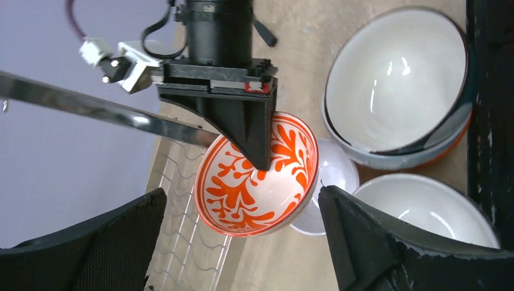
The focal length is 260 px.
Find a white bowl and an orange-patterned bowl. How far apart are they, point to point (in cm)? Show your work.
White bowl: at (337, 173), depth ≈ 32.8 cm
Orange-patterned bowl: at (250, 200), depth ≈ 24.3 cm
Difference across the image ≈ 10.8 cm
Depth difference = 32.8 − 24.3 = 8.5 cm
Total distance = √(difference across the image² + depth difference²) = √(10.8² + 8.5²) = 13.7 cm
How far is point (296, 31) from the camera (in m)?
0.437
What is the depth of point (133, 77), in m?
0.233
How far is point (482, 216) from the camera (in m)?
0.172
